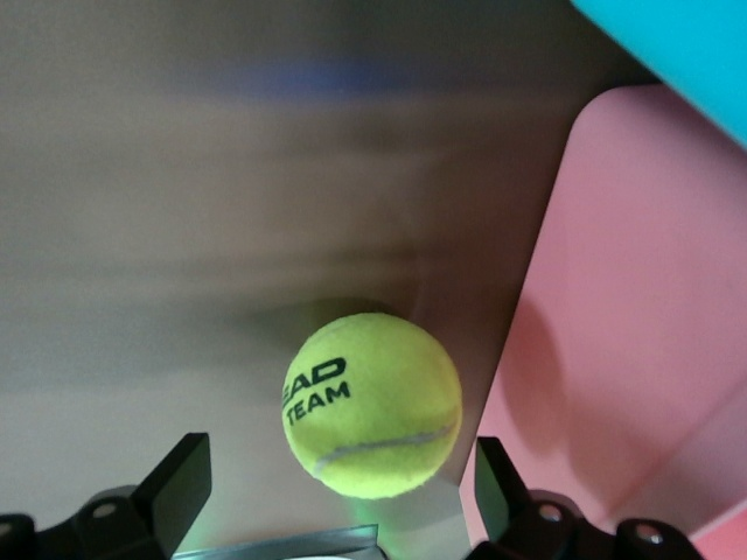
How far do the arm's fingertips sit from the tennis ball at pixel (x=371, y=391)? Approximately 3.8 centimeters
